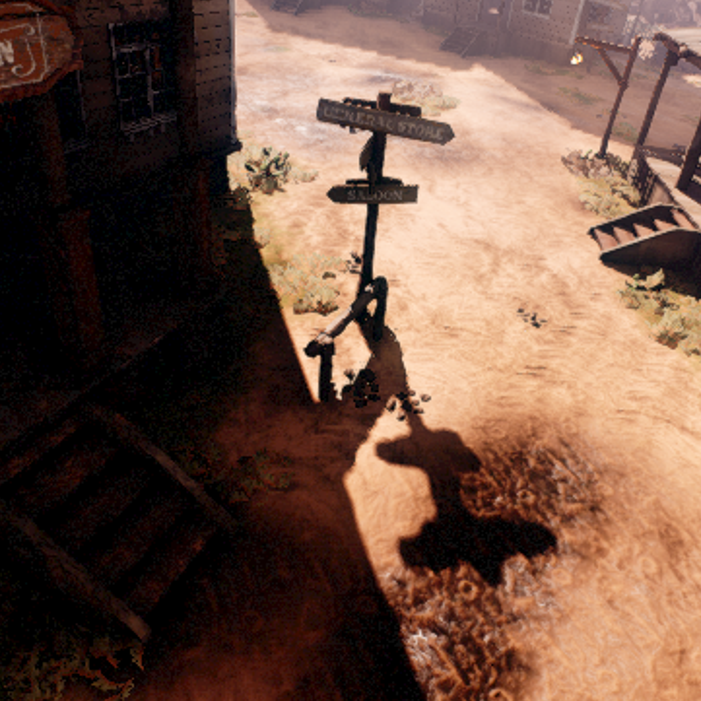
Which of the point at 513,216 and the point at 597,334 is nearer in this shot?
the point at 597,334

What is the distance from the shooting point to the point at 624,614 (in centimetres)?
587

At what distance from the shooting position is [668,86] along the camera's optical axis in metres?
25.7

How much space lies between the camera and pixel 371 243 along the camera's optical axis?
854cm

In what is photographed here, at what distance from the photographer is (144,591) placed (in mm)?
5740

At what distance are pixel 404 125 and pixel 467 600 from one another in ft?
17.6

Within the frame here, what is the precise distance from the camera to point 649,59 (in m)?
29.2

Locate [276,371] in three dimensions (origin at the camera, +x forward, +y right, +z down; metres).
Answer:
(8.34, -0.90, 0.24)

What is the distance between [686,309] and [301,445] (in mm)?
7458

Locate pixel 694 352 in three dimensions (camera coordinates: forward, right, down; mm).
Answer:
(9386, 5561, 23)

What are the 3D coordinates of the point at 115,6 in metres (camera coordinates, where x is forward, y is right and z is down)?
(8.52, -3.10, -4.66)

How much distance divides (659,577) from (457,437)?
8.65 feet

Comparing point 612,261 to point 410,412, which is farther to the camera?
point 612,261

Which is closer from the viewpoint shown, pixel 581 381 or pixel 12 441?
pixel 12 441

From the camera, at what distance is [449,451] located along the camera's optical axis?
7.42 metres

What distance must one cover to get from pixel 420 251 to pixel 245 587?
7.01 metres

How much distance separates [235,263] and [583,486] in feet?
20.6

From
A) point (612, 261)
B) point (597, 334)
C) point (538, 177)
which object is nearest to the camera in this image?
point (597, 334)

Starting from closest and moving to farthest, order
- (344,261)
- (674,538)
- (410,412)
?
(674,538), (410,412), (344,261)

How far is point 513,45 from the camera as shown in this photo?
1075 inches

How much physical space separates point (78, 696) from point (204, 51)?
9066 mm

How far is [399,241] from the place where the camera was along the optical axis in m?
11.5

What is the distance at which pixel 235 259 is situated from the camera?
406 inches
